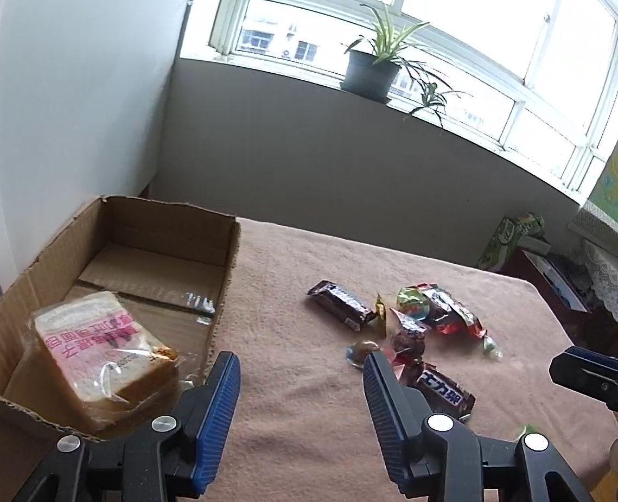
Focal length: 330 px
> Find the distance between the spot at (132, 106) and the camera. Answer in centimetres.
Estimated at 51.7 cm.
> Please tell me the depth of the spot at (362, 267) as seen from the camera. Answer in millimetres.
It's 455 mm away.
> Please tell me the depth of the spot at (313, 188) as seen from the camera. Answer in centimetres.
I'd say 90.2 cm.
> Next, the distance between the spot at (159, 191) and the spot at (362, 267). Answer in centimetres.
~65.9 cm
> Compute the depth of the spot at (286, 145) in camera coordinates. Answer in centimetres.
About 82.9 cm.
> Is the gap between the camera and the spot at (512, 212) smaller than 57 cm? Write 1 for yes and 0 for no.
0
